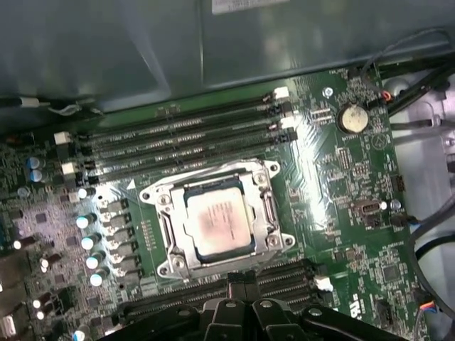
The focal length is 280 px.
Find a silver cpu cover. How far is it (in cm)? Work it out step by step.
Pixel: (217, 211)
Endpoints: (162, 233), (275, 207)
Span in pixels = √((275 − 162)² + (233 − 207)²) = 116 px
Physical span ≈ 8.2 cm
Depth = focal length × physical span ÷ span in pixels = 280 × 8.2 ÷ 116 = 19.8 cm
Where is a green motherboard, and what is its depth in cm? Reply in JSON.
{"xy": [335, 191], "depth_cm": 21.2}
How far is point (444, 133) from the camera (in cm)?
23.1
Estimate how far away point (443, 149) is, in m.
0.232
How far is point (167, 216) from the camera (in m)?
0.199
